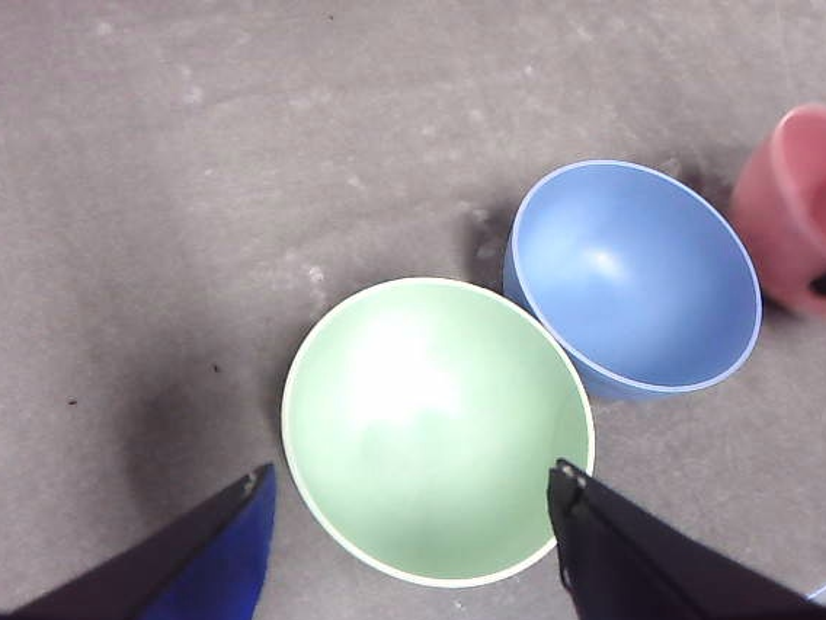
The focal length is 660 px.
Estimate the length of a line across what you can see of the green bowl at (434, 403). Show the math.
True size ≈ 14.9 cm
Edges: (368, 563), (501, 297)
Size in the image = √((501 − 368)² + (563 − 297)²) = 297 px
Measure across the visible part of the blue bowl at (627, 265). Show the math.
True size ≈ 15.0 cm
Edges: (545, 176), (720, 378)
Size in the image = √((720 − 545)² + (378 − 176)²) = 267 px
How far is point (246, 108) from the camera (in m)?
0.466
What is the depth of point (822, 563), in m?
0.402
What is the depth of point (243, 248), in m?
0.419
